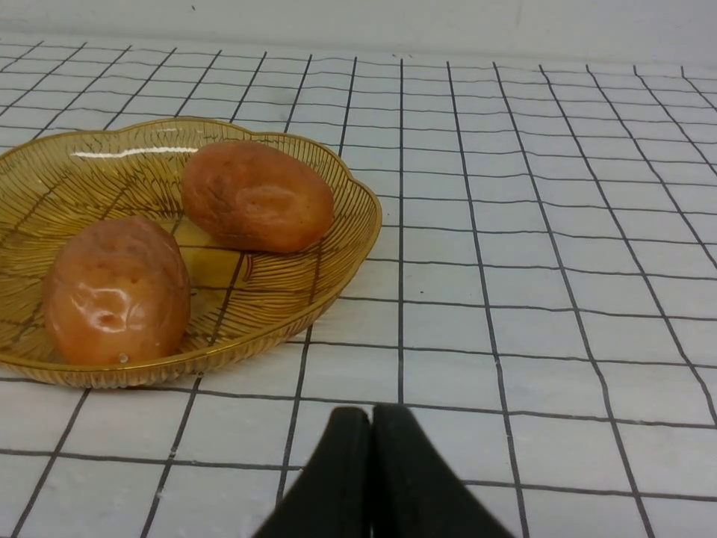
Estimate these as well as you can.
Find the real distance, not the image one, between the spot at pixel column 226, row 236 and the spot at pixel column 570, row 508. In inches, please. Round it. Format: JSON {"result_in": 9}
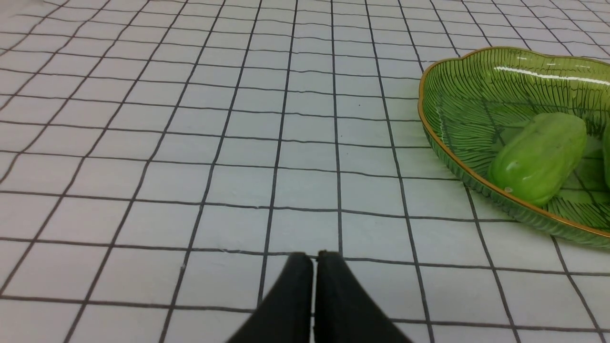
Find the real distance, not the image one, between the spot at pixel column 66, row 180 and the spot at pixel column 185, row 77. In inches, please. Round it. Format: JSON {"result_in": 6}
